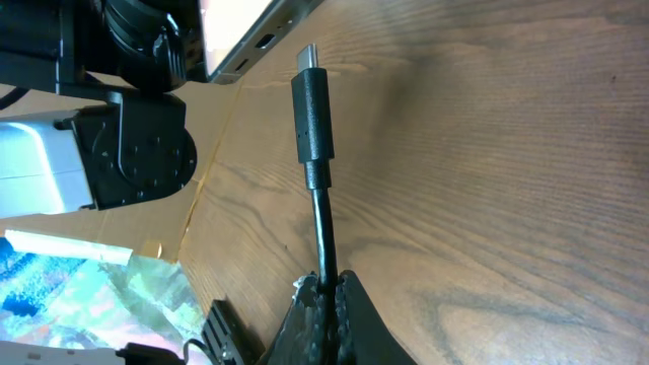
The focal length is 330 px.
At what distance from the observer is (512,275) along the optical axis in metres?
0.209

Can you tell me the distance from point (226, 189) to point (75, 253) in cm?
37.5

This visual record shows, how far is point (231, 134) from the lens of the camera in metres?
0.754

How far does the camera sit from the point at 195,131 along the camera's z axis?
779 mm

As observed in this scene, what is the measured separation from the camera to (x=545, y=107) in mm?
225

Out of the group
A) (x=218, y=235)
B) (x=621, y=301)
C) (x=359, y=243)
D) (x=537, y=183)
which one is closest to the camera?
(x=621, y=301)

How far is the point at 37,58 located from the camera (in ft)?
0.564

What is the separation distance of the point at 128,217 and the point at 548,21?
0.828 m

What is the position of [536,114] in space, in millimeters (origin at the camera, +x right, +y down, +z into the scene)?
(150, -47, 228)

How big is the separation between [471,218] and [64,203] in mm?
262

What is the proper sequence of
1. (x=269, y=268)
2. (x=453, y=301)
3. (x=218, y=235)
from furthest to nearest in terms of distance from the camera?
(x=218, y=235) > (x=269, y=268) > (x=453, y=301)

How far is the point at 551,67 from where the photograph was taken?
23.0 centimetres

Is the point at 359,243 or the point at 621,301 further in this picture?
the point at 359,243

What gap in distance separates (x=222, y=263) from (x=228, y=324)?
5.71 inches

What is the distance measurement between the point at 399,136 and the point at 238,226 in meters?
0.348

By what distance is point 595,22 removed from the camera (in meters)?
0.216

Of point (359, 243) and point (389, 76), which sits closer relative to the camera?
point (359, 243)

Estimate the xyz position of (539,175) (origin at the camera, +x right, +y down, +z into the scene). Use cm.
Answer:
(14.4, -0.3, 21.5)

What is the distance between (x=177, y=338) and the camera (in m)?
0.820

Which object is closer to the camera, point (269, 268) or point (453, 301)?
point (453, 301)

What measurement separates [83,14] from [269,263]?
0.345 metres

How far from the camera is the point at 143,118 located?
18.5cm

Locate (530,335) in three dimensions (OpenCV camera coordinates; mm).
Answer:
(123, 91, 192)
